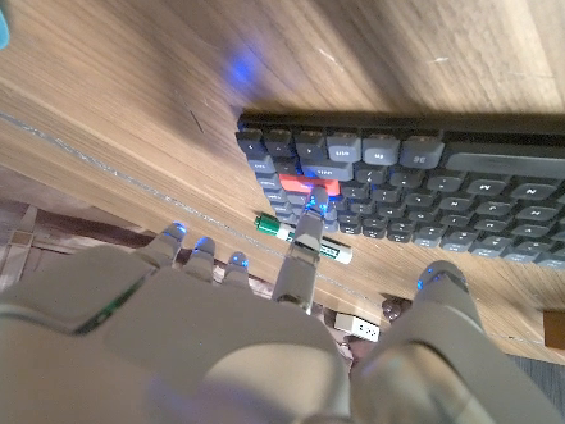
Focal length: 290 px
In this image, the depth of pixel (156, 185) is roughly 335 mm.
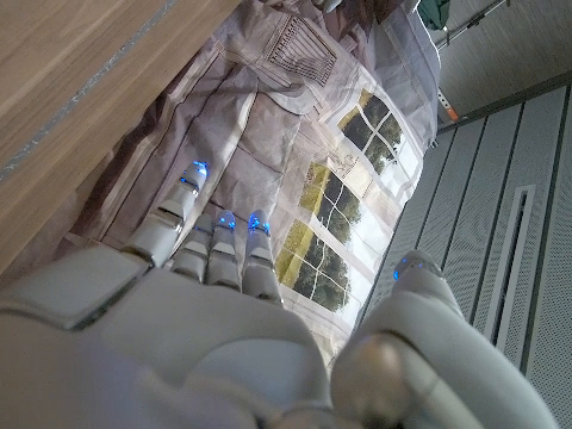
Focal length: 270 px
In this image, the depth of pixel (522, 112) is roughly 1977 mm.
